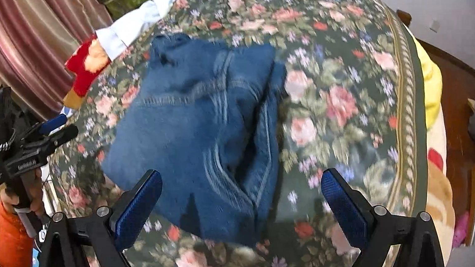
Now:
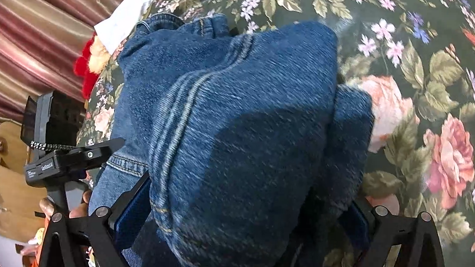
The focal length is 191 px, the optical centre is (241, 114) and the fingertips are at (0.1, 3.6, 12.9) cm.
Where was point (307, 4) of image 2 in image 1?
[266, 40]
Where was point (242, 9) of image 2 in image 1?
[233, 40]
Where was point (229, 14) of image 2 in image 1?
[224, 42]
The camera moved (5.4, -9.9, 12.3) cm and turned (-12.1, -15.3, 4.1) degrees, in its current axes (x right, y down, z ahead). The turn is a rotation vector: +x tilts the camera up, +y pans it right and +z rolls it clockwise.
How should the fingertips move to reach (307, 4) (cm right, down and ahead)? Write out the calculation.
In image 1: (266, 40)
Lens distortion: too large to triangulate
Depth by eye: about 11.7 cm
Right of the camera: about 4.9 cm
Down from the camera: about -8.1 cm
Offset = (right, down, depth) - fingertips = (4.9, -8.1, 11.7) - (0.1, 3.6, 12.9) = (4.8, -11.7, -1.2) cm
Between the fingers? no
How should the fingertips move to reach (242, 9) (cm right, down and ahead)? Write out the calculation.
In image 1: (233, 40)
Lens distortion: significant, but it mostly cancels in the depth
With the camera's turn undone = (233, 40) rotated by (12.1, 15.3, -4.1) degrees = (279, -15)
Disparity in x = 279 - 242 = 37 px
Pixels from centre = 279 - 241 = 38 px
Depth = (focal length * move right - pixels from centre * move ahead) / disparity = (191 * 5.4 - 38 * 12.3) / 37 = (1031.4 - 467.4) / 37 = 564 / 37 = 15.2 cm
Right of the camera: about 0.1 cm
Down from the camera: about -9.4 cm
Offset = (right, down, depth) - fingertips = (0.1, -9.4, 15.2) - (0.1, 3.6, 12.9) = (0.0, -13.0, 2.3) cm
Between the fingers? no
